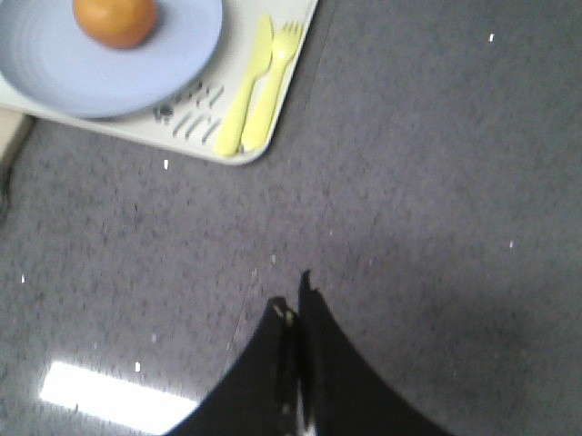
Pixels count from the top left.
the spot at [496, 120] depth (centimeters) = 43
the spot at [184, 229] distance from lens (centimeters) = 40
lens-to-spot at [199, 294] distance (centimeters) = 38
